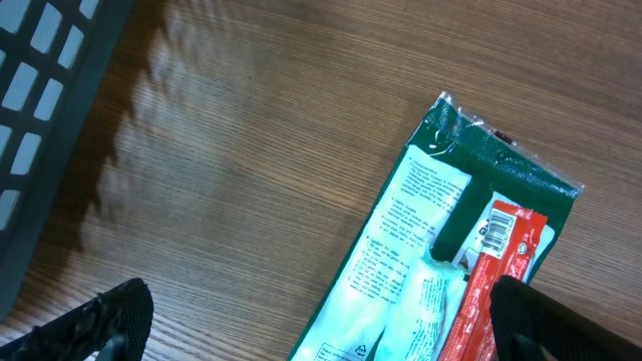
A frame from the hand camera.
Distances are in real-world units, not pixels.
**What's the as-the-crow-flies distance from the point at (335, 88) to the point at (185, 35)? Roughly is fine.**
approx. 13 cm

**Which has the larger distance to the camera, the point at (185, 35) or the point at (2, 171)?**
the point at (185, 35)

**Estimate depth: the point at (201, 19). Roughly is fine.**
approx. 27 cm

**Give me the depth of the point at (170, 291). Roughly is fine.**
approx. 24 cm

**Seen from the camera, which is farther off, the point at (197, 119) or the point at (361, 314)?**
the point at (197, 119)

**Report the depth value at the point at (335, 88). Roughly is fine.**
approx. 26 cm

